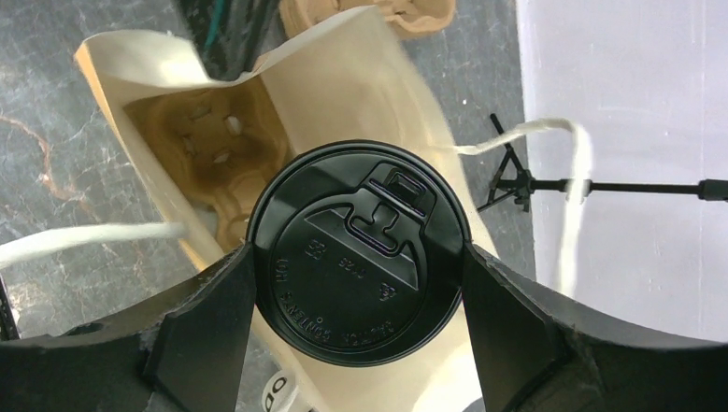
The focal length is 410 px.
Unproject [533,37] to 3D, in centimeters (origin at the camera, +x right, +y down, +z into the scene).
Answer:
(28.3, -28.2, 67.2)

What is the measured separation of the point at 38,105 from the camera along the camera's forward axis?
0.314m

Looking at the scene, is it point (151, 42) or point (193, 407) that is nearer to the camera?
point (193, 407)

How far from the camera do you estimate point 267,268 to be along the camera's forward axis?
0.147 metres

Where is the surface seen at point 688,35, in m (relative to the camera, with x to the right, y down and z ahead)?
(0.421, -0.221, 0.520)

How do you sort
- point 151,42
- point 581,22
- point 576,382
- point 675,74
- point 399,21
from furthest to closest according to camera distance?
point 581,22
point 675,74
point 399,21
point 151,42
point 576,382

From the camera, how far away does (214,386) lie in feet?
0.336

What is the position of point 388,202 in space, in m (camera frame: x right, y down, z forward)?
(0.009, -0.001, 0.147)

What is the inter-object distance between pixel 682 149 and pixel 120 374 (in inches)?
27.24

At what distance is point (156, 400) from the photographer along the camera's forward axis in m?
0.074

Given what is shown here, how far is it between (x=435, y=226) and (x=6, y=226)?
0.341 metres

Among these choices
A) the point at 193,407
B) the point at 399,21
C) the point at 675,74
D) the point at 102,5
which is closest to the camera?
the point at 193,407

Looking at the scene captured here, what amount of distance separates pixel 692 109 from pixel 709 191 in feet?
0.600

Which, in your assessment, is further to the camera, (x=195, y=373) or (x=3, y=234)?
(x=3, y=234)

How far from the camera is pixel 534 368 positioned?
85mm

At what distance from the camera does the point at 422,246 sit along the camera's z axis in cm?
14.9

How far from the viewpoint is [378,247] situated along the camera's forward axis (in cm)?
14.9

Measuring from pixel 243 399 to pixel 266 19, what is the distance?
1.356 feet

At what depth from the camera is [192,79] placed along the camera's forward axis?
0.467ft

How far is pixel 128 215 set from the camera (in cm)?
35.5

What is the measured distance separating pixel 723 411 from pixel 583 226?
2.333 feet

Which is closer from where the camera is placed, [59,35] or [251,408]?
[59,35]

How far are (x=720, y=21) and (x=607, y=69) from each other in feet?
0.431
